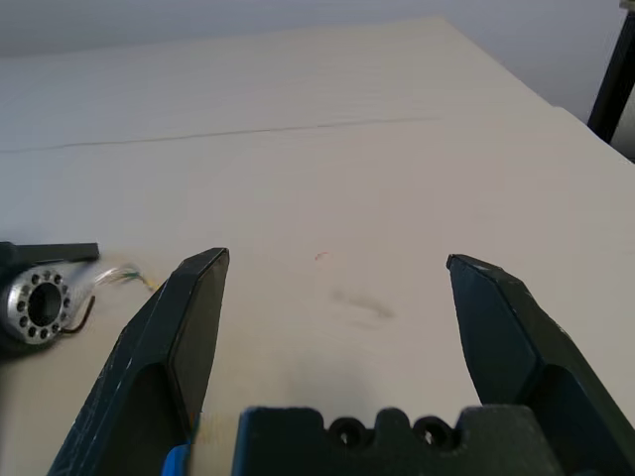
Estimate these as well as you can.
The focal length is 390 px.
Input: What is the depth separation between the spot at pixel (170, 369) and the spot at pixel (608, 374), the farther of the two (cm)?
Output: 10.3 cm
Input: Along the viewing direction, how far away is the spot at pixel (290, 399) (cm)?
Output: 18.1 cm
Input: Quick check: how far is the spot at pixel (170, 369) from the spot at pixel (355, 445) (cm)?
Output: 3.9 cm
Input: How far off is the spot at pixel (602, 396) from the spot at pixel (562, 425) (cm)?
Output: 1.0 cm
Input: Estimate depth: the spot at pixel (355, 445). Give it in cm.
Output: 6.1 cm
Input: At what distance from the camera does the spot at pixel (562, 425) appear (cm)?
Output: 7.5 cm
